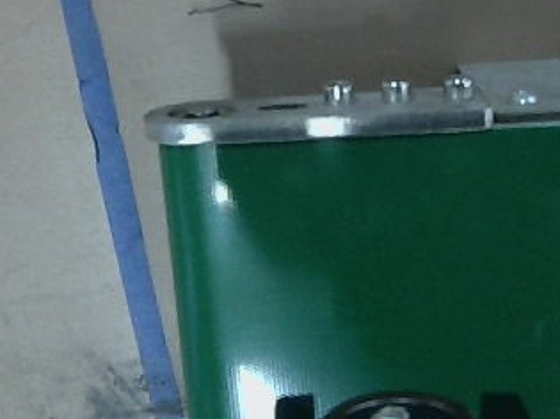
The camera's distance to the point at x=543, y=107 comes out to 19.1 cm.
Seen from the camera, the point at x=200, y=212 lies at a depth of 20.1 cm.
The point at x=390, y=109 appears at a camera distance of 19.1 cm.
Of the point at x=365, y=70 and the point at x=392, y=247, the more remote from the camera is the point at x=365, y=70.
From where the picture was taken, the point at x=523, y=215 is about 19.6 cm away.
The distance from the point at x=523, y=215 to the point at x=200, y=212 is 7.8 cm.
